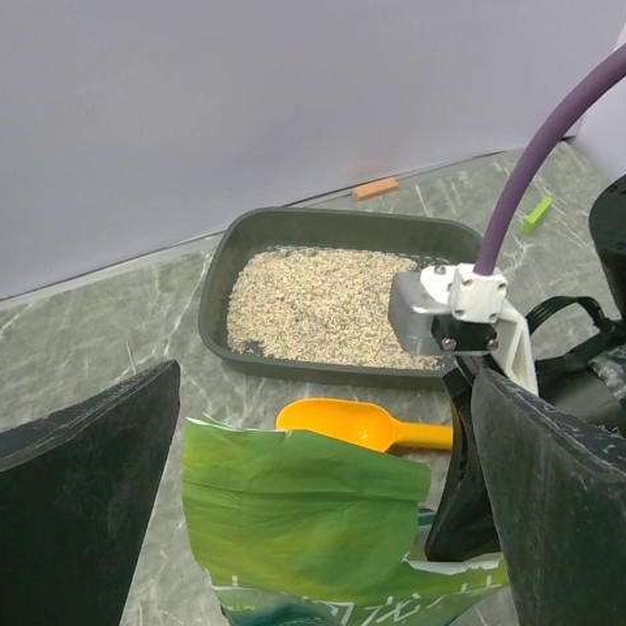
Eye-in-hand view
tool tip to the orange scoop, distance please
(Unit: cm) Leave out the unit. 41.1
